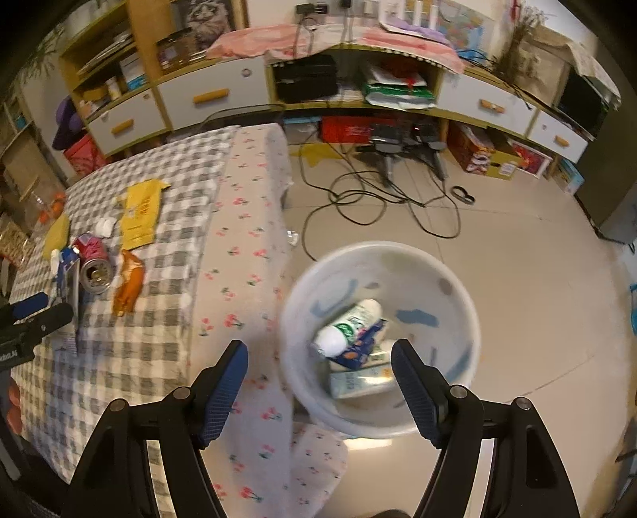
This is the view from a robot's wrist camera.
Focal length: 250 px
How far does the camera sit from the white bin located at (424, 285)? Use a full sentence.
The range from the camera to the white bin located at (424, 285) is 0.253 m.
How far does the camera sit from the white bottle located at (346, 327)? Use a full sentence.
The range from the camera to the white bottle located at (346, 327) is 0.290 m.
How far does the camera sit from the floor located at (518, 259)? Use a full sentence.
The range from the camera to the floor located at (518, 259) is 0.578 m.
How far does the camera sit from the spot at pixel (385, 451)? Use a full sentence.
The range from the camera to the spot at pixel (385, 451) is 0.388 m.
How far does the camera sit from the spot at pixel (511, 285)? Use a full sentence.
The range from the camera to the spot at pixel (511, 285) is 0.540 m.
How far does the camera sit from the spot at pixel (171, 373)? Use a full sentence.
The range from the camera to the spot at pixel (171, 373) is 0.174 m.
